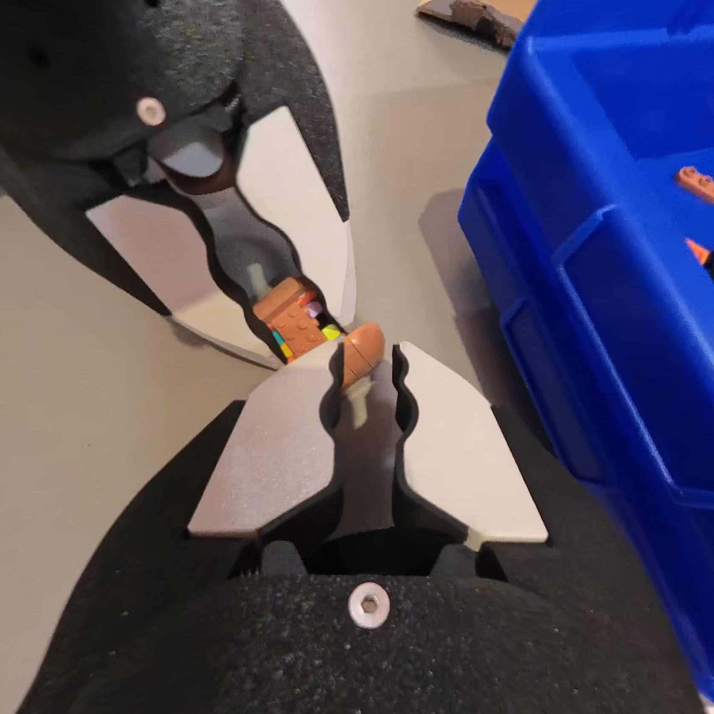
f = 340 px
**Question:** distance camera the model @ (297,326)
I need it in meters.
**Answer:** 0.165 meters

**Question:** How far is the table @ (52,401) from where the picture was taken, in meters?
**Answer:** 0.180 meters

**Question:** Camera-to-blue bin @ (622,269) range, in meters?
**Answer:** 0.088 meters

**Question:** How far are the blue bin @ (622,269) and the table @ (52,401) from each other, in meters?
**Answer:** 0.247 meters

**Question:** Now determine: the spot at pixel (678,490) or the spot at pixel (40,614), which is farther from the camera?
**Answer:** the spot at pixel (40,614)

**Question:** I'm trying to figure out if the spot at pixel (514,350) or the spot at pixel (355,219) is closer to the camera. Which?
**Answer:** the spot at pixel (514,350)

**Question:** Camera-to-spot at pixel (374,198) range, in meters?
**Answer:** 0.215 meters

**Question:** please estimate depth for the spot at pixel (683,135)
I need it in meters.
**Answer:** 0.154 meters

